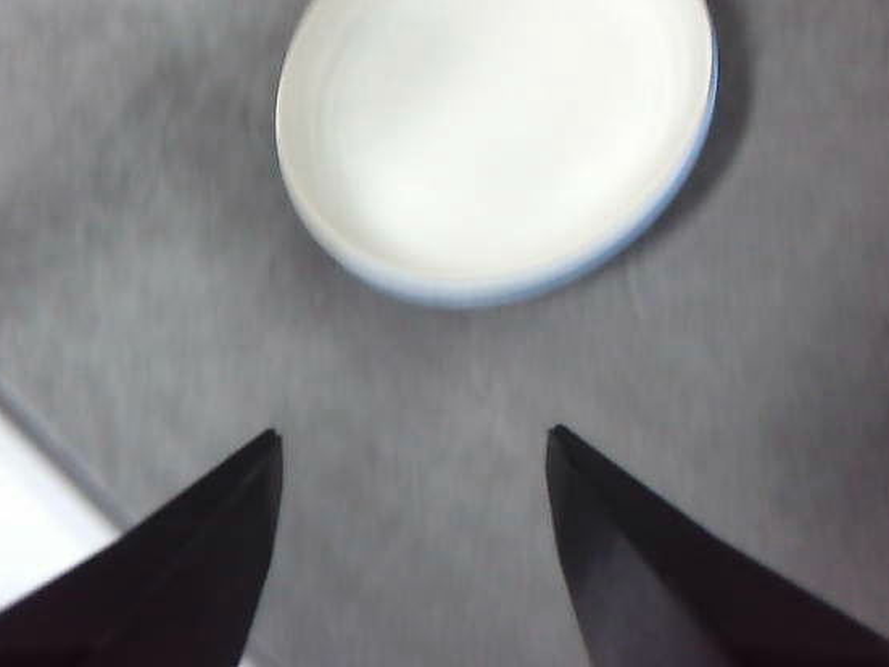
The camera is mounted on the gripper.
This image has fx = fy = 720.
the white plate at column 500, row 78 L/R = Right.
TCP to the white plate at column 500, row 78 along tool axis = 26.5 centimetres.
the white plate at column 500, row 78 above/below tool axis (wrist cam) = Up: 3.4 centimetres.
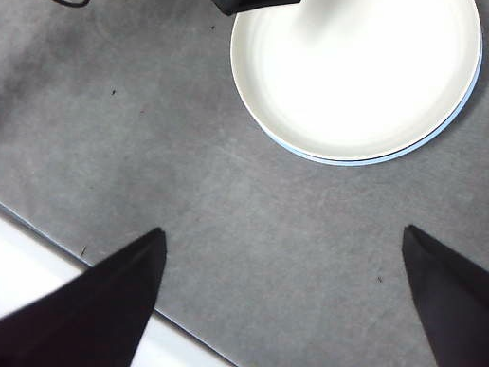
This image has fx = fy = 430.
the white plate at column 351, row 75 L/R = Right.
TCP to the white plate at column 351, row 75 along tool axis = 26.6 centimetres.
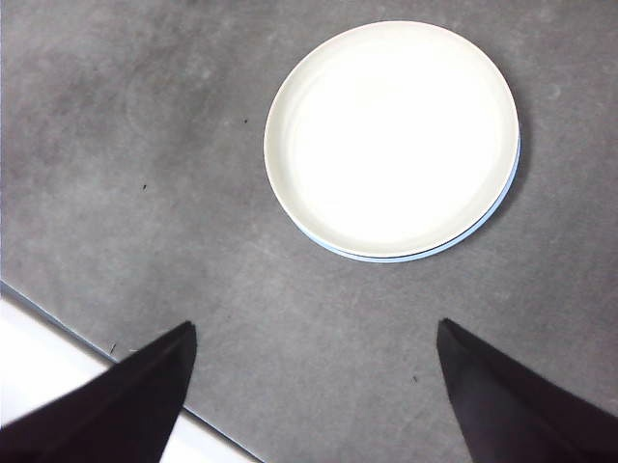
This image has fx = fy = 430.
the white plate at column 391, row 135 L/R = Right.
TCP to the white plate at column 391, row 135 along tool axis = 28.6 centimetres.
